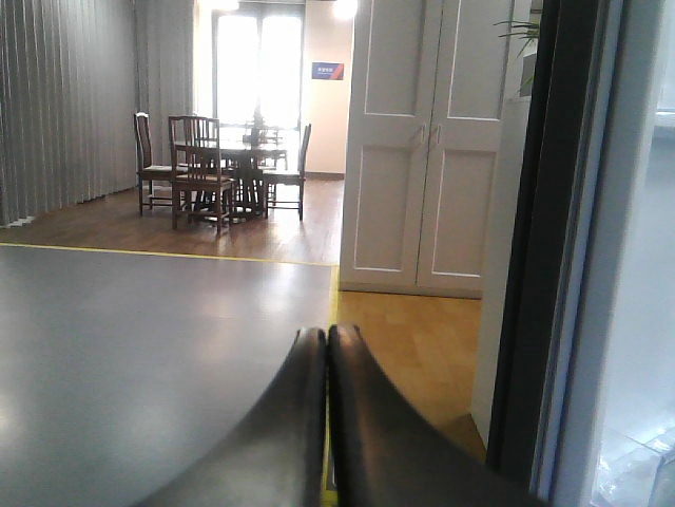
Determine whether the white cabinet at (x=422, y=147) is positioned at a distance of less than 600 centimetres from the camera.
Yes
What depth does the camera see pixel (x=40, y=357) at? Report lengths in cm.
230.2 centimetres
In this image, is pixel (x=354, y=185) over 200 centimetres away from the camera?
Yes
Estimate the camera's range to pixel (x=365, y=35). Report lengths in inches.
123.1 inches
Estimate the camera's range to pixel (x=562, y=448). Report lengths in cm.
51.0 centimetres
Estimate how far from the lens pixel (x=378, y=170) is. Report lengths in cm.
328.5 centimetres
